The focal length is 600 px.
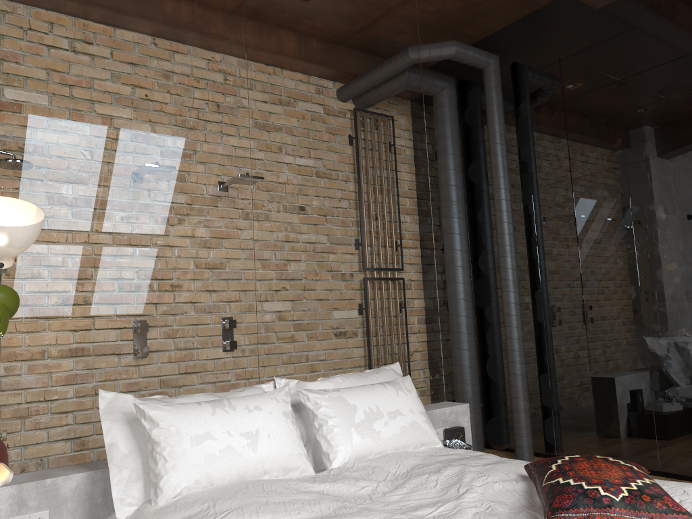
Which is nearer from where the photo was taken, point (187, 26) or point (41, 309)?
point (41, 309)

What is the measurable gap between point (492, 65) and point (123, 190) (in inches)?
120

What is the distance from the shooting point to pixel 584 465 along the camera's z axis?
6.56ft

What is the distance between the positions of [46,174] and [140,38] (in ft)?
2.90

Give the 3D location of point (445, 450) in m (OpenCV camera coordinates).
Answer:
(0.50, 0.95, 2.99)

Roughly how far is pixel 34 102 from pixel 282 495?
2041 mm

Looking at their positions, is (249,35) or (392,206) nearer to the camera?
(249,35)

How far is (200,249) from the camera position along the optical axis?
10.2 feet

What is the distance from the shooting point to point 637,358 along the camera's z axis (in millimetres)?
3912

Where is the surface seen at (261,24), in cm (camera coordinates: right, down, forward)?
(-50, -138, 352)

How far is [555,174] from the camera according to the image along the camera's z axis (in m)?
4.43

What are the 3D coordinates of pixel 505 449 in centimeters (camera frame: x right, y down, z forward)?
(126, 150, 473)

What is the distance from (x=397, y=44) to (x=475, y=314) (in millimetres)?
2245

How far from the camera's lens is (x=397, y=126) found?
4093 mm

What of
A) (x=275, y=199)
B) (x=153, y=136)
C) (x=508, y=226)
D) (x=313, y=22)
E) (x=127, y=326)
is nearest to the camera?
(x=127, y=326)

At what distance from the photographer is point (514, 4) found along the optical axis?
450cm

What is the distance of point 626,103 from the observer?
4.01 m

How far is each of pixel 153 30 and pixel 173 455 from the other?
2.13 m

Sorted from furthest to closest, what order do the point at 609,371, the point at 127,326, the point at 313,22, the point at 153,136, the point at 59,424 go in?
the point at 609,371 → the point at 313,22 → the point at 153,136 → the point at 127,326 → the point at 59,424

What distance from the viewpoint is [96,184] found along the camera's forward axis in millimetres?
2846

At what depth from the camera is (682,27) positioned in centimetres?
373

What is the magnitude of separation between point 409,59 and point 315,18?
31.9 inches

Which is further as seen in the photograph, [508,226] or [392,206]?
[508,226]
